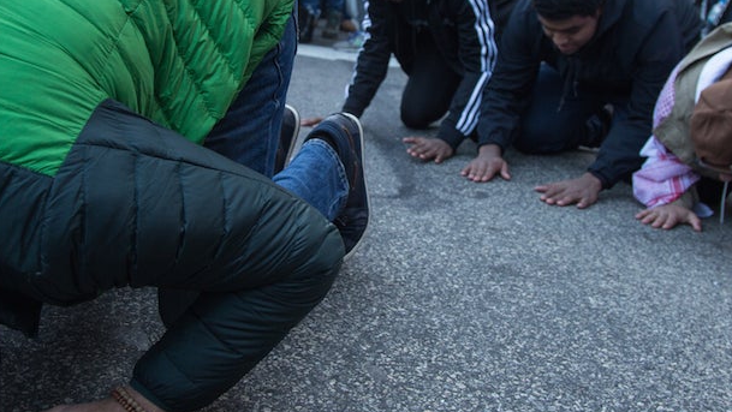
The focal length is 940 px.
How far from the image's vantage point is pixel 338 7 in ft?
23.8

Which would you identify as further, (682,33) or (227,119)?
(682,33)

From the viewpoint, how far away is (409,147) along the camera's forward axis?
4.10 meters

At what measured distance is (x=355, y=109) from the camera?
3.97m

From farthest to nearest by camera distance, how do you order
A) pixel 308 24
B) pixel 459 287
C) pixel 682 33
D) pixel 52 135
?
pixel 308 24, pixel 682 33, pixel 459 287, pixel 52 135

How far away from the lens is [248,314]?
60.1 inches

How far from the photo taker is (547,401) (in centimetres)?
200

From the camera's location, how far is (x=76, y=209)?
4.41ft

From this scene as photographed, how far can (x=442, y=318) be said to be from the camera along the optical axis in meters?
2.36

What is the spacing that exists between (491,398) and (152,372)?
0.76 metres

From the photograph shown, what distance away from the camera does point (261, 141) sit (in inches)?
81.5

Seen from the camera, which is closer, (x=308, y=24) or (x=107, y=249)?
(x=107, y=249)

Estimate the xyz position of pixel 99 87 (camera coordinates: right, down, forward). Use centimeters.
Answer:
(-41, -18, 144)

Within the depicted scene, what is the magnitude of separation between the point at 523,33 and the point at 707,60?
847 mm

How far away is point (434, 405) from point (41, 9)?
108 cm

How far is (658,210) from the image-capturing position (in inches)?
135

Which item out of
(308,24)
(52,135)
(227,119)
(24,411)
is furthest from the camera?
(308,24)

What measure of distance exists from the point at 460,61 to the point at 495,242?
149 centimetres

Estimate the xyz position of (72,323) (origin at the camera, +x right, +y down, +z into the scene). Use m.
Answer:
(-0.64, 0.25, 2.06)

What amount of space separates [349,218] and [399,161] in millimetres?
1578

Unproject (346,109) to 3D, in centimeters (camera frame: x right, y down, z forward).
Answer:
(-8, -41, 397)

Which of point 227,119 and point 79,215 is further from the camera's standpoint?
point 227,119

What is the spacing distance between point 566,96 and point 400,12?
2.75ft
